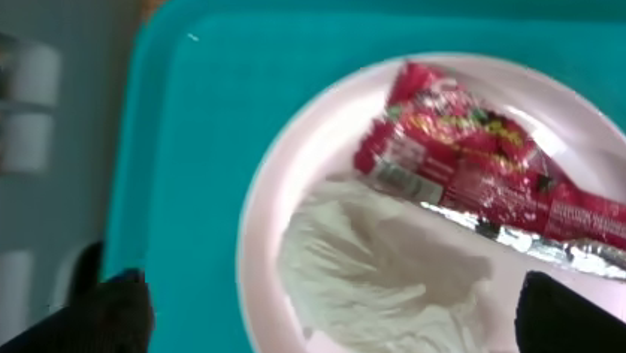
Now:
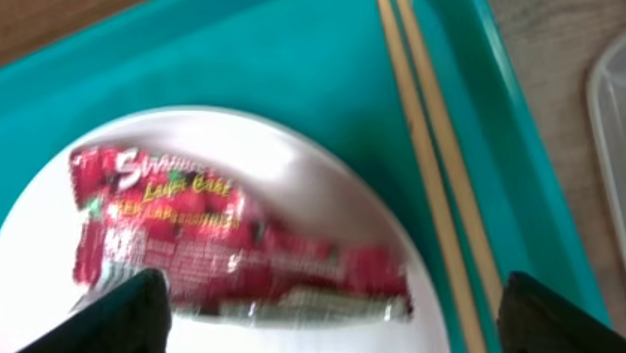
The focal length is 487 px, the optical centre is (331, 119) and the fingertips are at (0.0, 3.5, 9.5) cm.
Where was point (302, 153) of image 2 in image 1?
[592, 138]
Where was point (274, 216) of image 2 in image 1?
[556, 176]
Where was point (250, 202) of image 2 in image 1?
[539, 158]
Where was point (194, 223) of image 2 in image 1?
[485, 156]
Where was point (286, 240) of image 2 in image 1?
[583, 197]
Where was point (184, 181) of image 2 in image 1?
[480, 121]
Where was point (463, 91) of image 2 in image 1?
out of view
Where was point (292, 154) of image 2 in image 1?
[581, 136]
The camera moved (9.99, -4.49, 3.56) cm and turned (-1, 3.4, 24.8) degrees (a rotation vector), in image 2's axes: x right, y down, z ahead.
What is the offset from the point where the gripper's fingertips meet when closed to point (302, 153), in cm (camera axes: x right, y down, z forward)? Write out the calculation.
Match in image 1: (592, 138)
Lens distortion: small
With the camera's turn undone = (592, 138) rotated by (1, -3.4, -24.8) degrees = (540, 27)
Shift in x = 540 - 302 = 238 px
Pixels from centre = 540 - 331 = 209 px
Depth = (focal length × move right - pixels from centre × move ahead) / shift = (487 × 9.99 - 209 × 3.56) / 238 = (4865.13 - 744.04) / 238 = 4121.09 / 238 = 17.3 cm
Right of the camera = (x - centre x) × depth / focal length = (302 - 331) × 17.3 / 487 = -1.0 cm
Down from the camera = (y - centre y) × depth / focal length = (153 - 119) × 17.3 / 487 = 1.2 cm
From the fingertips = (right, down, depth) - fingertips = (-1.0, 1.2, 17.3) - (0.0, 3.5, 9.5) = (-1.0, -2.3, 7.8) cm
Between the fingers? no
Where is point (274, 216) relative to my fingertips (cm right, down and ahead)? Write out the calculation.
Match in image 1: (556, 176)
Lens distortion: small
With the camera's turn undone = (556, 176) rotated by (1, -3.4, -24.8) degrees = (524, 75)
Shift in x = 524 - 274 = 250 px
Pixels from centre = 524 - 331 = 193 px
Depth = (focal length × move right - pixels from centre × move ahead) / shift = (487 × 9.99 - 193 × 3.56) / 250 = (4865.13 - 687.08) / 250 = 4178.05 / 250 = 16.7 cm
Right of the camera = (x - centre x) × depth / focal length = (274 - 331) × 16.7 / 487 = -2.0 cm
Down from the camera = (y - centre y) × depth / focal length = (216 - 119) × 16.7 / 487 = 3.3 cm
From the fingertips = (right, down, depth) - fingertips = (-2.0, 3.3, 16.7) - (0.0, 3.5, 9.5) = (-2.0, -0.2, 7.2) cm
Between the fingers? no
